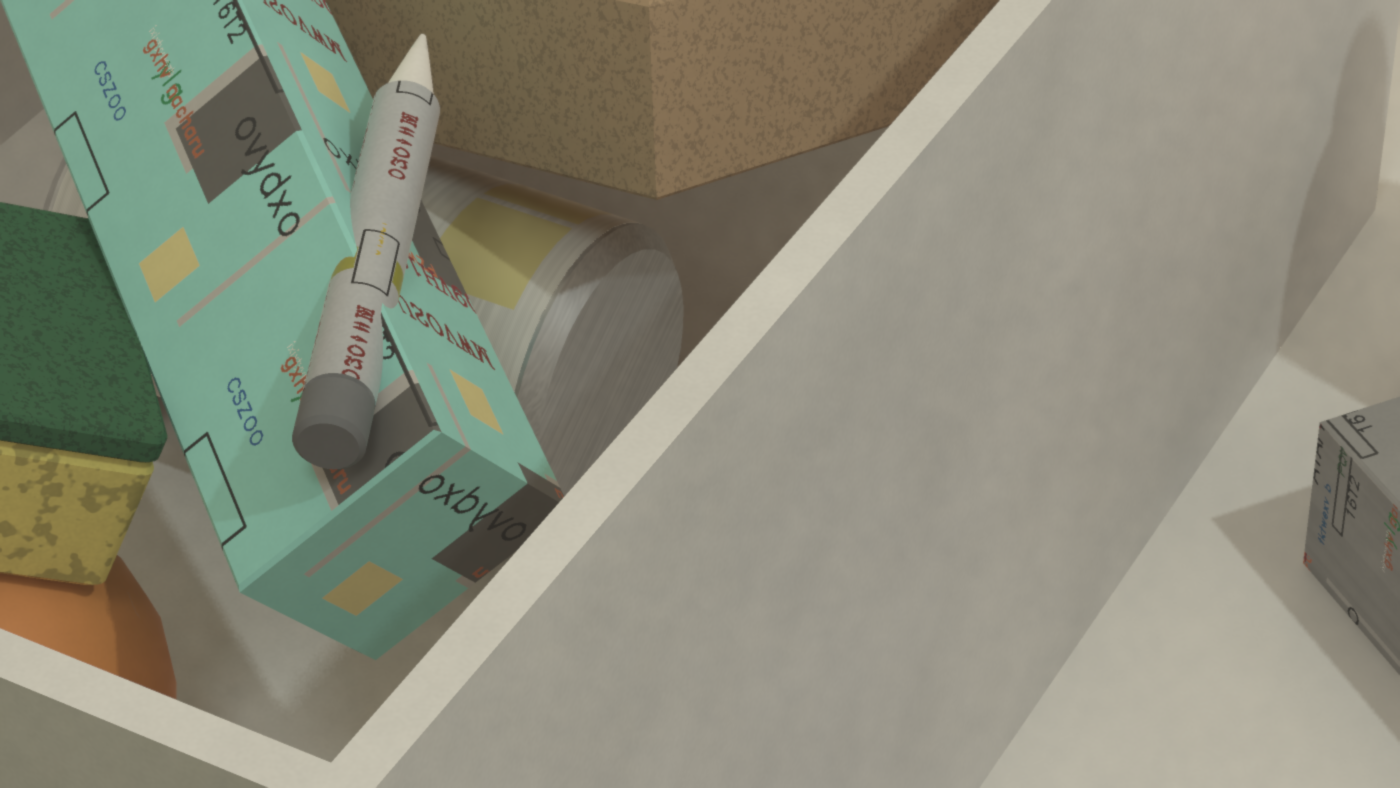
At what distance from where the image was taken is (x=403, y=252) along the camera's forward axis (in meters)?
0.619

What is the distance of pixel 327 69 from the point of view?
0.666m

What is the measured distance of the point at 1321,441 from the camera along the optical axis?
28.07 inches

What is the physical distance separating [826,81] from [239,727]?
265 millimetres

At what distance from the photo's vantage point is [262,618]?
28.57 inches

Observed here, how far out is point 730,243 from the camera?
0.818 meters

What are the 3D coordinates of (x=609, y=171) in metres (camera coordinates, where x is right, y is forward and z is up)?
(-0.017, 0.676, 0.041)

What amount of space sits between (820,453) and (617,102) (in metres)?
0.130

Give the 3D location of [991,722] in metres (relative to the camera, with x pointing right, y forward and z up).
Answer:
(0.055, 0.684, -0.062)

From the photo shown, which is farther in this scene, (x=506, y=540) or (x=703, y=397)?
(x=506, y=540)

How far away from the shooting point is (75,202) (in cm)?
74.0

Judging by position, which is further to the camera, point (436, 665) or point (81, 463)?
point (81, 463)

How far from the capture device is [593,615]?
50.2 cm

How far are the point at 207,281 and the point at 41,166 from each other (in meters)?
0.230

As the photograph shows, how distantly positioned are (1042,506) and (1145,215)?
57mm

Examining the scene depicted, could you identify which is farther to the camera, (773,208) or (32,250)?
(773,208)

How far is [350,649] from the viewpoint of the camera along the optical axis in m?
0.718
